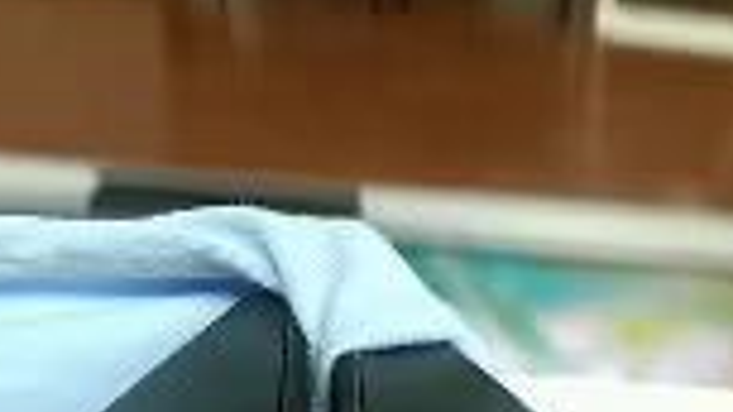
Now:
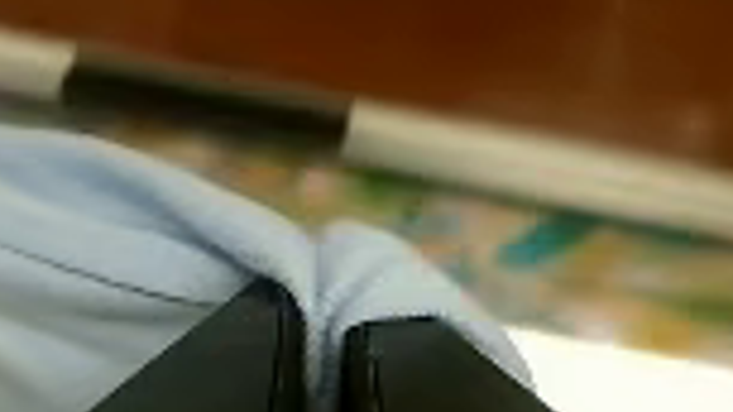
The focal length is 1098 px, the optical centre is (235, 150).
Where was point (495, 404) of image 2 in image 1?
on the gripper
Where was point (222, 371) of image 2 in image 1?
on the gripper
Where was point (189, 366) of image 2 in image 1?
on the gripper
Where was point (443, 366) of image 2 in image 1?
on the gripper
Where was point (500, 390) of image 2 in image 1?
on the gripper
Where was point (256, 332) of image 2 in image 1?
on the gripper
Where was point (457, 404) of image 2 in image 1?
on the gripper
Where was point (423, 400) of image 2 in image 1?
on the gripper
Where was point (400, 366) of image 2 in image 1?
on the gripper
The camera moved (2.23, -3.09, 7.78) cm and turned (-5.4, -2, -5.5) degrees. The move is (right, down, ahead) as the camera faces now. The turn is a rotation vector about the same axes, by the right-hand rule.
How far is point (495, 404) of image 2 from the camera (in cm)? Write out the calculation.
Same point in image 1: it moves with the camera, so can't triangulate
Depth by eye ≈ 12.3 cm
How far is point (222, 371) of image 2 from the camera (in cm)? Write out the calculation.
Same point in image 1: it moves with the camera, so can't triangulate
Depth by eye ≈ 13.1 cm
